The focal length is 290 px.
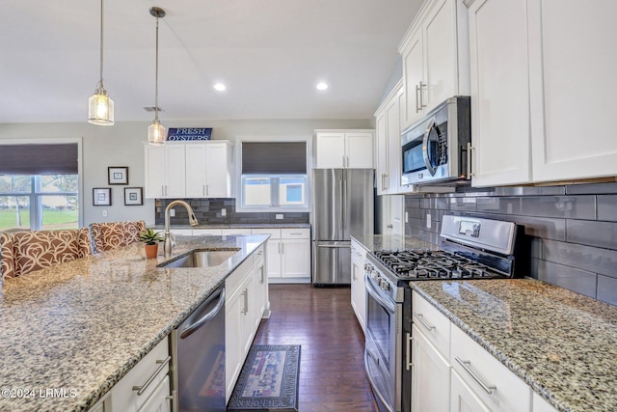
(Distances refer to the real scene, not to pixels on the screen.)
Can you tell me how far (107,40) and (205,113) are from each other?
1786 millimetres

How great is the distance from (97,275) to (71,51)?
2928 millimetres

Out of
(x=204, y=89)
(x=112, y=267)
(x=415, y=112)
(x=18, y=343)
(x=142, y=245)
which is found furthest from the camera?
(x=204, y=89)

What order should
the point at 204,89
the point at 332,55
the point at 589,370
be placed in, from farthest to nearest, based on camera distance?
the point at 204,89
the point at 332,55
the point at 589,370

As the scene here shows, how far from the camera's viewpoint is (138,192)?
4793 millimetres

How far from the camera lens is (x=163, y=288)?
1.27 metres

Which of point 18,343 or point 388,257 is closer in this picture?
point 18,343

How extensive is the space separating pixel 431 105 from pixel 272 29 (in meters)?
1.83

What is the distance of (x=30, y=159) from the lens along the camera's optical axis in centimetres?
479

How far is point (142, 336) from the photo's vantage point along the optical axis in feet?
2.66

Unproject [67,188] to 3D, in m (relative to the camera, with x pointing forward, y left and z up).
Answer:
(4.89, 4.10, 0.30)

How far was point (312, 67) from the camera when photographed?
3.39 m

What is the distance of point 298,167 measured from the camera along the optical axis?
4.73 metres

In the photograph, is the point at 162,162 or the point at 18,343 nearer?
the point at 18,343

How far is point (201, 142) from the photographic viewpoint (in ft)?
14.5

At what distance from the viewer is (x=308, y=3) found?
93.4 inches

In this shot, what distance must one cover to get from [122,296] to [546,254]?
180 centimetres

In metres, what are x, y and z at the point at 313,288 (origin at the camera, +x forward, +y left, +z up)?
(4.11, -0.08, -1.17)

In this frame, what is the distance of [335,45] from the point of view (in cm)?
299

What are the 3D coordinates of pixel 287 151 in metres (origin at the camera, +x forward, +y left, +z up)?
(4.73, 0.34, 0.91)

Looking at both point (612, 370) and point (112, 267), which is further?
point (112, 267)

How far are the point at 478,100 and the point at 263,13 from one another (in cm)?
203

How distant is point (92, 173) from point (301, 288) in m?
3.97
